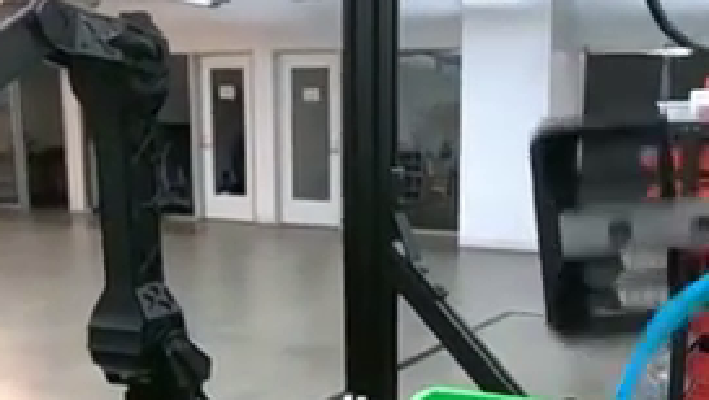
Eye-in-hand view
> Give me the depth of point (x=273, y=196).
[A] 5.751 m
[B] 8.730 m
[A]
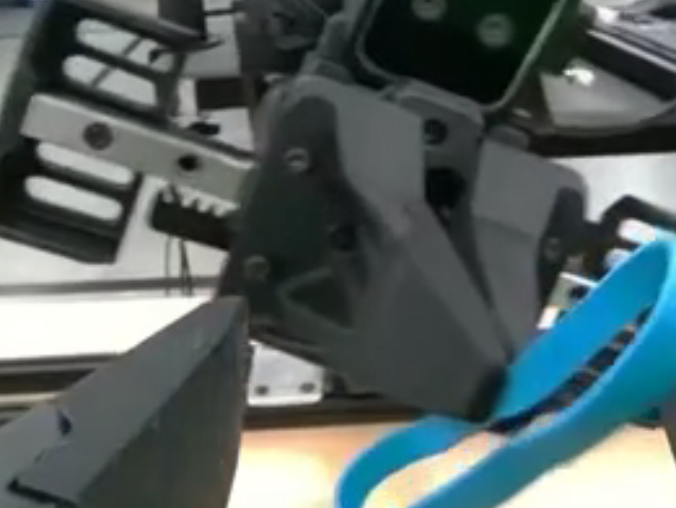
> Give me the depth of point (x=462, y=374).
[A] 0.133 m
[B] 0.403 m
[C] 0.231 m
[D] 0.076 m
[A]
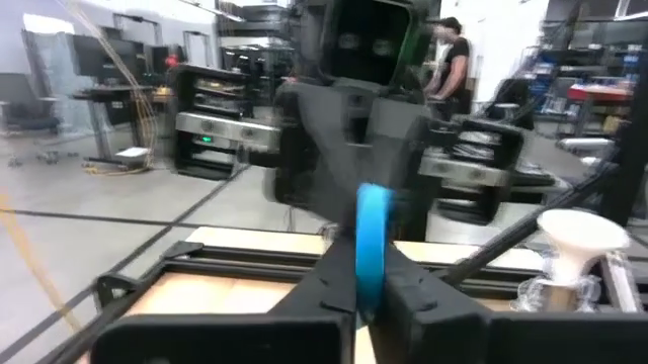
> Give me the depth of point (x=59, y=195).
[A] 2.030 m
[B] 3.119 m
[B]
